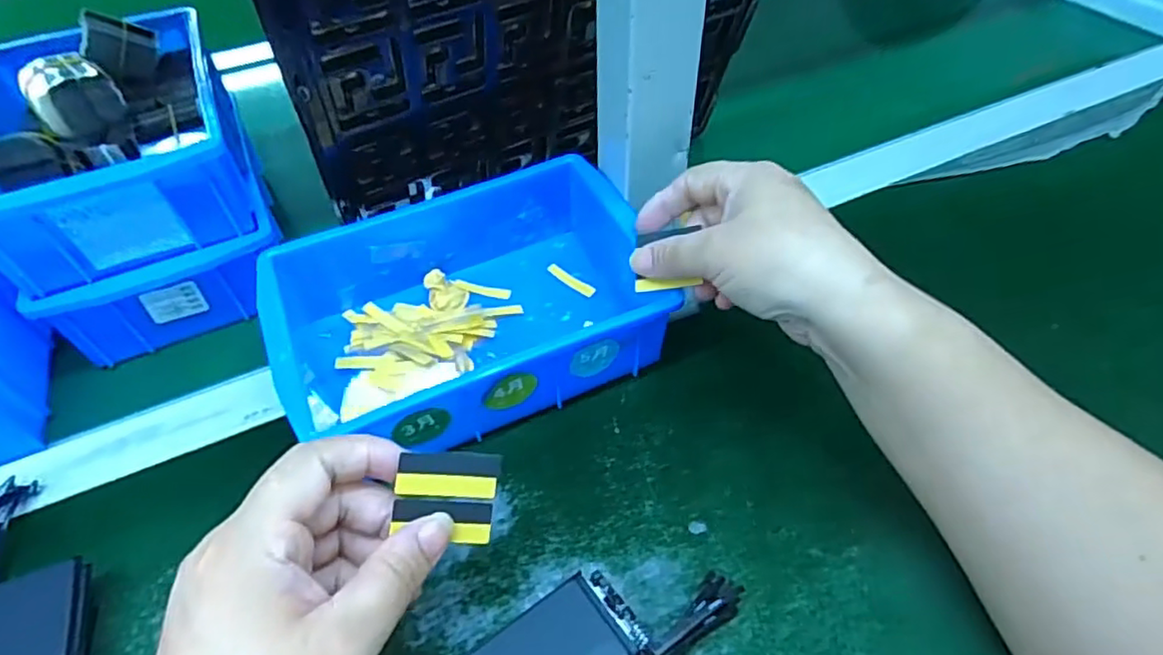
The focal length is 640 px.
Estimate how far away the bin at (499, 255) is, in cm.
36.5
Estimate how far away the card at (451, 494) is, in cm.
23.2
